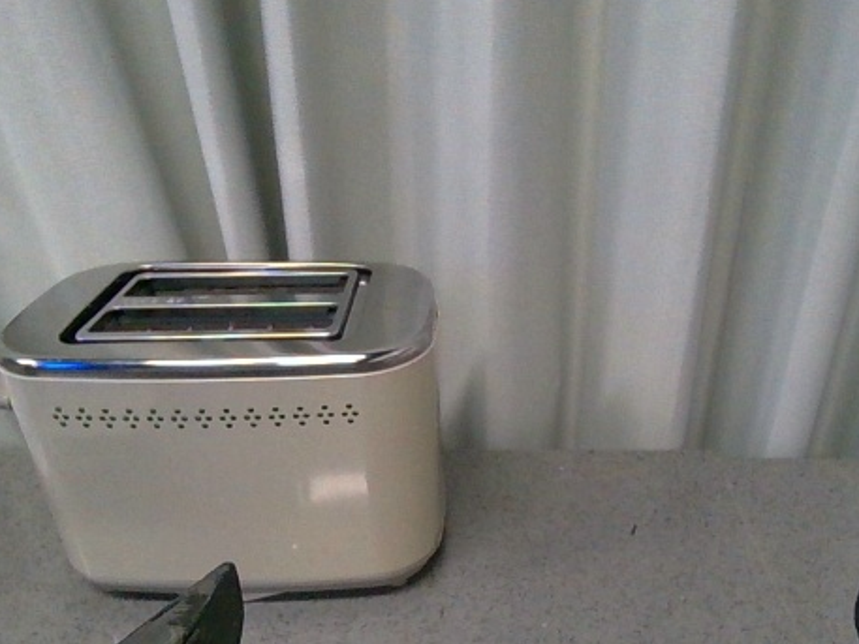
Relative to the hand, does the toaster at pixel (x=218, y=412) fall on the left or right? left
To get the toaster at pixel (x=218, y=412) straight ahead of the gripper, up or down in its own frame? down
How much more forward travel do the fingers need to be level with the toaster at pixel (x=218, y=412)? 27.7 centimeters
